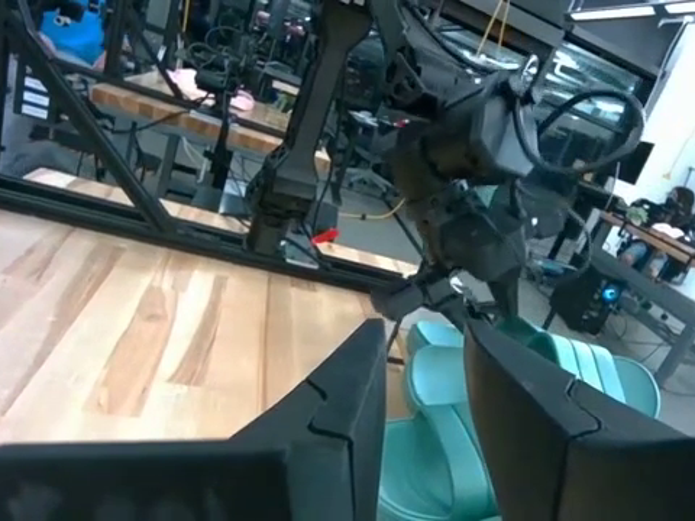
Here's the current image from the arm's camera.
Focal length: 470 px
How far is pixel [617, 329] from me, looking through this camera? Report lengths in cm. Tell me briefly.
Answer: Relative to the camera, pixel [617, 329] sits at a depth of 340.4 centimeters.
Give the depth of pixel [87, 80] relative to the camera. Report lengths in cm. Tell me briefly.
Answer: Along the camera's viewing axis, pixel [87, 80] is 158.6 centimeters out.
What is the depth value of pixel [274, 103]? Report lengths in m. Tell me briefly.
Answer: The z-distance from the camera to pixel [274, 103] is 1.929 meters.
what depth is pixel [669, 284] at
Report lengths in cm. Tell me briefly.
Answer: The distance between the lens and pixel [669, 284] is 315.4 centimeters.
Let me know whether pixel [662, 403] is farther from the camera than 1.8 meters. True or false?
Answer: True.
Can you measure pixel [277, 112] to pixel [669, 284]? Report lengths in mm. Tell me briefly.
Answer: The Euclidean distance from pixel [277, 112] to pixel [669, 284] measures 2954 millimeters.
